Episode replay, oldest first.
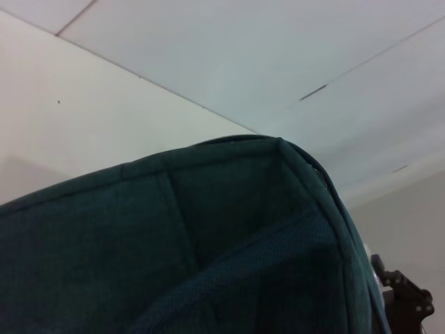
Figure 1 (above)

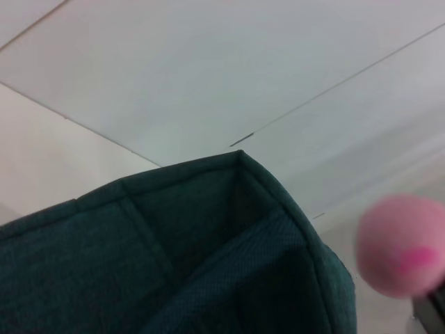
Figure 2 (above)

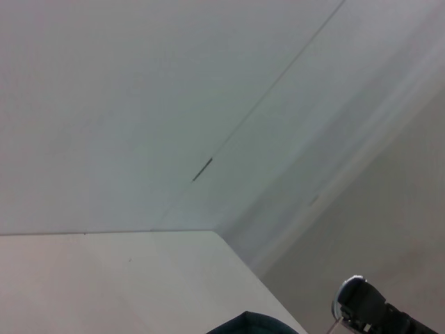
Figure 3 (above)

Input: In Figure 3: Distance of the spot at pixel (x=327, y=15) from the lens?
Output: approx. 52.5cm
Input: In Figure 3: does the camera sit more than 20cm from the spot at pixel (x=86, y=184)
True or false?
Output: true
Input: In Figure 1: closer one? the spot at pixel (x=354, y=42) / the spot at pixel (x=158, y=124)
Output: the spot at pixel (x=158, y=124)
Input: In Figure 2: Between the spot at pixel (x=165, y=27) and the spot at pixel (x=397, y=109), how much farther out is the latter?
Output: approx. 40.1cm
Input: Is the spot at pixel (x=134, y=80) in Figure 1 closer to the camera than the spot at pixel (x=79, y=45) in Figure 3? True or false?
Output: false
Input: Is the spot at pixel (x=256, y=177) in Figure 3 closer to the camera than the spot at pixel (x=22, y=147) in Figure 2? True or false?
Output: false
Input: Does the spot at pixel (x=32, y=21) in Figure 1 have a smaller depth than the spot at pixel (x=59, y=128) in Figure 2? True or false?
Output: true
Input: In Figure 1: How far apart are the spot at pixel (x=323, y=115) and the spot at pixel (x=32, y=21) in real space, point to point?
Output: approx. 50.8cm
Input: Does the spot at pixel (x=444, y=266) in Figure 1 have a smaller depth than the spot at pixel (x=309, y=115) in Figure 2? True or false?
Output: false
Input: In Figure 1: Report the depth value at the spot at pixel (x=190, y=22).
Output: approx. 43.2cm
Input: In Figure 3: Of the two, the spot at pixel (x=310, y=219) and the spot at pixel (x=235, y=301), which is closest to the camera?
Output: the spot at pixel (x=235, y=301)
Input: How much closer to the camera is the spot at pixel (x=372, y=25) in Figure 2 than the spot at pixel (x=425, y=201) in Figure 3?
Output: 102.4cm
